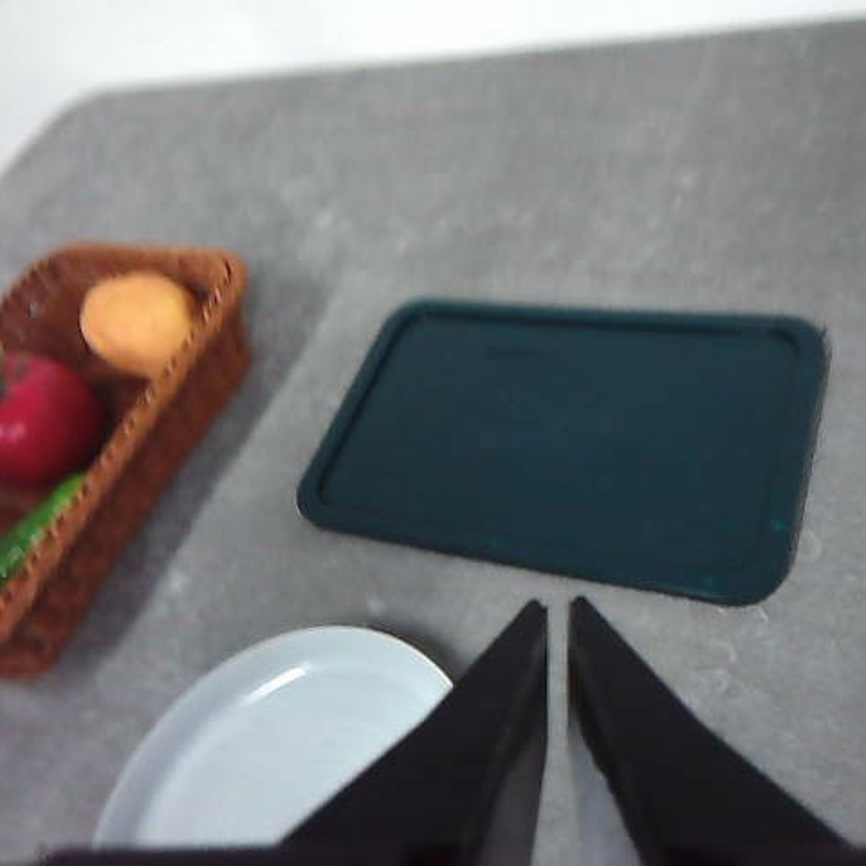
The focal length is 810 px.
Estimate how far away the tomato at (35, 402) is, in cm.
49.1
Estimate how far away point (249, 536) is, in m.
0.46
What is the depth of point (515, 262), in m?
0.53
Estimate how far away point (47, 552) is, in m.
0.41
